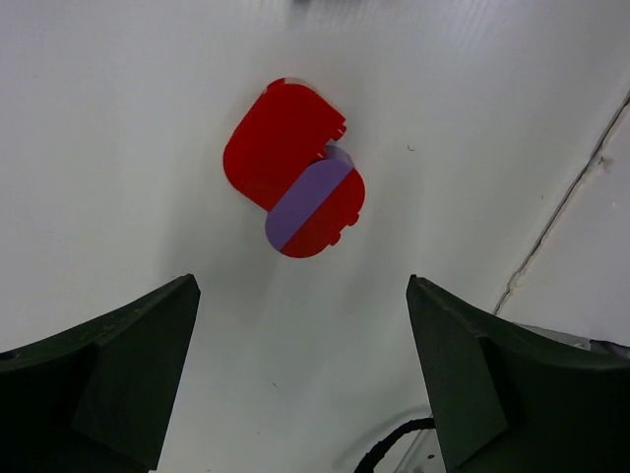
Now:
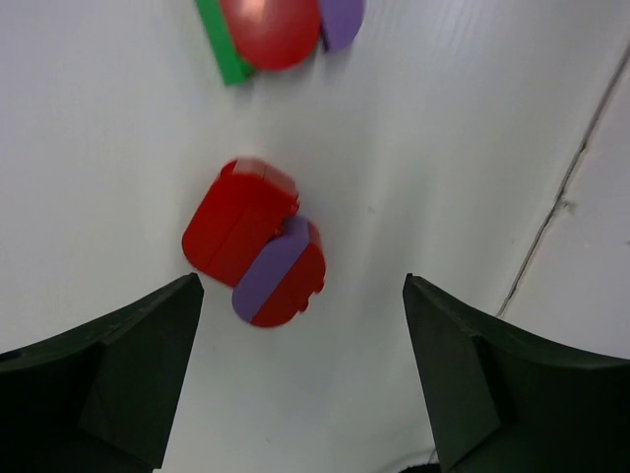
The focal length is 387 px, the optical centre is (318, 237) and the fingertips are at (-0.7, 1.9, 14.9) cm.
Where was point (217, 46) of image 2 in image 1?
out of view
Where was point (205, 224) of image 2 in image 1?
[250, 136]
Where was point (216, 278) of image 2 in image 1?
[252, 199]
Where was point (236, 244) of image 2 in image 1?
[279, 163]
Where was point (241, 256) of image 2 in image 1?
[282, 177]
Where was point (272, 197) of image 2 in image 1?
[322, 114]
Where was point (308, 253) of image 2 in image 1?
[350, 180]
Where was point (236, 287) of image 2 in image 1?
[271, 211]
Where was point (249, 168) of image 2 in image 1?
[299, 83]
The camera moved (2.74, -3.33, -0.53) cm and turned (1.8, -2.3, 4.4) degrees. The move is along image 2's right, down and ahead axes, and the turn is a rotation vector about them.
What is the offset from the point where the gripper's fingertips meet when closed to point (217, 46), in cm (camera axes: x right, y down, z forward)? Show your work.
Match in image 1: out of view, so can't triangulate
Estimated depth ≈ 16.2 cm
Right of the camera = (x − centre x) × depth ÷ focal length = (217 − 318) × 16.2 ÷ 387 = -4.2 cm
Down from the camera = (y − centre y) × depth ÷ focal length = (46 − 237) × 16.2 ÷ 387 = -8.0 cm
From the fingertips = (right, down, depth) − fingertips = (-4.2, -8.0, 16.2) − (-0.7, 1.9, 14.9) = (-3.5, -9.9, 1.3) cm
Would closing now pinch that exact spot? no
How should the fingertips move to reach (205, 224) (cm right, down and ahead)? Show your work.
Match in image 1: (250, 136)
Lens distortion: small
With the camera's turn undone = (250, 136) rotated by (-1.8, 2.3, -4.4) degrees = (259, 154)
Disparity in y = 154 − 224 = -70 px
Pixels from centre = 154 − 237 = -83 px
Depth = (focal length × move down − pixels from centre × move ahead) ÷ disparity = (387 × (-3.33) − (-83) × (-0.53)) ÷ (-70) = (-1288.71 − 43.99) ÷ (-70) = -1332.7 ÷ (-70) = 19.0 cm
Right of the camera = (x − centre x) × depth ÷ focal length = (205 − 318) × 19.0 ÷ 387 = -5.5 cm
Down from the camera = (y − centre y) × depth ÷ focal length = (224 − 237) × 19.0 ÷ 387 = -0.6 cm
From the fingertips = (right, down, depth) − fingertips = (-5.5, -0.6, 19.0) − (-0.7, 1.9, 14.9) = (-4.8, -2.5, 4.1) cm
Would closing now pinch that exact spot? no
